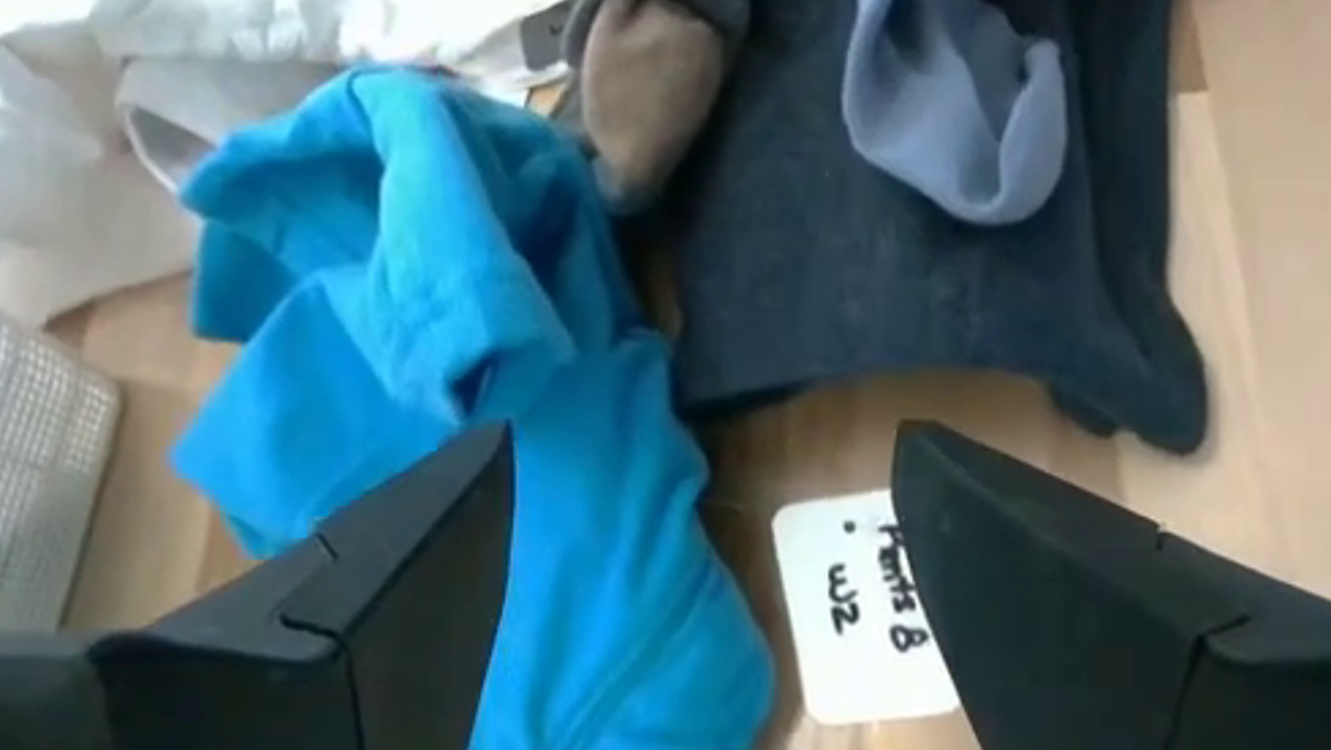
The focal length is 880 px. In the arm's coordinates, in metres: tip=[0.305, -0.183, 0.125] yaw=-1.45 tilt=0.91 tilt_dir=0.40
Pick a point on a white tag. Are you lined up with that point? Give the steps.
White tag: at (873, 675)
Going straight down, the gripper lands at: (839, 644)
Gap right in the picture ≈ 0.006 m
Gap up in the picture ≈ -0.007 m
Picture right, in the arm's axes = (cos(yaw), sin(yaw)) = (cos(-1.45), sin(-1.45)) = (0.121, -0.993)
Picture up, in the arm's axes = (-sin(yaw), cos(yaw)) = (0.993, 0.121)
Move = gap right * picture right + gap up * picture up = 0.006 * (0.121, -0.993) + (-0.007) * (0.993, 0.121) = (-0.006, -0.007) m
New position = tip + move = (0.305, -0.183) + (-0.006, -0.007) = (0.299, -0.190) m
Distance to move = sqrt((-0.006)^2 + (-0.007)^2) = 0.009 m
Lined up (within 0.02 m)? 0.009 < 0.02, so yes
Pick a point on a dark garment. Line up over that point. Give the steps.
Dark garment: at (843, 283)
Going straight down, the gripper lands at: (839, 644)
Gap right in the picture ≈ 0.017 m
Gap up in the picture ≈ 0.056 m
Picture right, in the arm's axes = (cos(yaw), sin(yaw)) = (cos(-1.45), sin(-1.45)) = (0.121, -0.993)
Picture up, in the arm's axes = (-sin(yaw), cos(yaw)) = (0.993, 0.121)
Move = gap right * picture right + gap up * picture up = 0.017 * (0.121, -0.993) + 0.056 * (0.993, 0.121) = (0.058, -0.010) m
New position = tip + move = (0.305, -0.183) + (0.058, -0.010) = (0.363, -0.193) m
Distance to move = sqrt(0.058^2 + (-0.010)^2) = 0.059 m
Already lined up (within 0.02 m)? 0.059 >= 0.02, so no
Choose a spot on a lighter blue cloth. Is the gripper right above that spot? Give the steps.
Lighter blue cloth: at (414, 286)
Going straight down, the gripper lands at: (839, 644)
Gap right in the picture ≈ -0.061 m
Gap up in the picture ≈ 0.053 m
Picture right, in the arm's axes = (cos(yaw), sin(yaw)) = (cos(-1.45), sin(-1.45)) = (0.121, -0.993)
Picture up, in the arm's axes = (-sin(yaw), cos(yaw)) = (0.993, 0.121)
Move = gap right * picture right + gap up * picture up = -0.061 * (0.121, -0.993) + 0.053 * (0.993, 0.121) = (0.045, 0.067) m
New position = tip + move = (0.305, -0.183) + (0.045, 0.067) = (0.350, -0.116) m
Distance to move = sqrt(0.045^2 + 0.067^2) = 0.081 m
Lined up (within 0.02 m)? 0.081 >= 0.02, so no
